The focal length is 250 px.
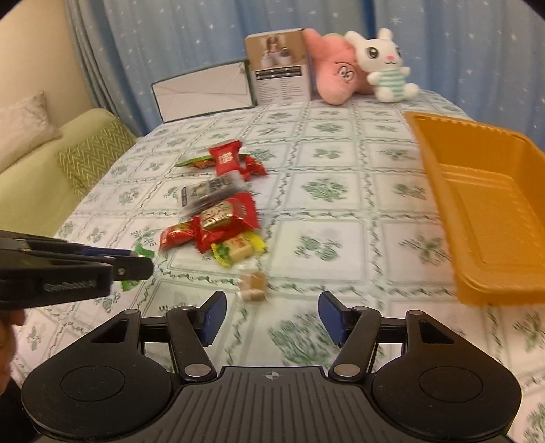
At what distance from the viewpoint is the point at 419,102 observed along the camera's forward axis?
47.0cm

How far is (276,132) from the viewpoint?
16.02 inches

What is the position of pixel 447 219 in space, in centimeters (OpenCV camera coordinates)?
(11.4, -1.1, 13.6)

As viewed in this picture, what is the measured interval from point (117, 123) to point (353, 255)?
1.370m

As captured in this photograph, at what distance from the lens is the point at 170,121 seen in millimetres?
609

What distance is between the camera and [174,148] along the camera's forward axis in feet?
1.468

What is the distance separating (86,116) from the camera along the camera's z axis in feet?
3.310

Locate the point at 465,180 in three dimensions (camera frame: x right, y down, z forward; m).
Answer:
(0.247, -0.070, 0.250)

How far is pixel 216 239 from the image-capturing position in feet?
0.764

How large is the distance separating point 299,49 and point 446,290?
21.35 inches

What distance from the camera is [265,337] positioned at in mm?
170

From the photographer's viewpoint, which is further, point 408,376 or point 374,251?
point 374,251

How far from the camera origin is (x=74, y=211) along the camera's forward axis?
36.8 centimetres

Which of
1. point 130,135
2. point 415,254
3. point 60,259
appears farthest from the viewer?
point 130,135

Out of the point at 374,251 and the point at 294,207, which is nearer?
the point at 374,251

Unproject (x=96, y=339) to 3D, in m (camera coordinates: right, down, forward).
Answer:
(-0.056, 0.033, 0.063)

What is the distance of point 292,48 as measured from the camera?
45.1 cm

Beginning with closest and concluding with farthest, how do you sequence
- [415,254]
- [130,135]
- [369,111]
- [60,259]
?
[60,259] < [415,254] < [369,111] < [130,135]

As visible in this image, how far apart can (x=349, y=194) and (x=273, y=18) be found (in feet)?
2.502

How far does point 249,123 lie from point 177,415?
505 mm

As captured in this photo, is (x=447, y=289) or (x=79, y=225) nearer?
(x=447, y=289)

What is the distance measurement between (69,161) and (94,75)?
2.004 ft

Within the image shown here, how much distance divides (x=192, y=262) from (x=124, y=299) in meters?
0.080
